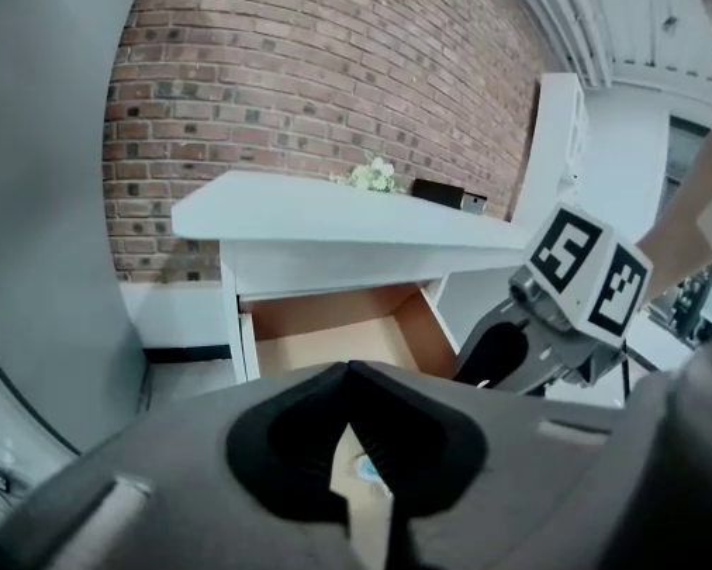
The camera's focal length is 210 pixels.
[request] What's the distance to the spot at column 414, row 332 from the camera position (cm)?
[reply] 39.7 centimeters
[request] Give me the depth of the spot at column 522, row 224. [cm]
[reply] 130.7 centimeters
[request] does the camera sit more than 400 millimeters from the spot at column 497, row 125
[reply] Yes
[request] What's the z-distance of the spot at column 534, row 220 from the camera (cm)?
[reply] 122.2 centimeters
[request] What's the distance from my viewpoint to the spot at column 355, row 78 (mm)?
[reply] 537 millimeters
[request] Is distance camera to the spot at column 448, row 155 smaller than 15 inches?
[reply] No
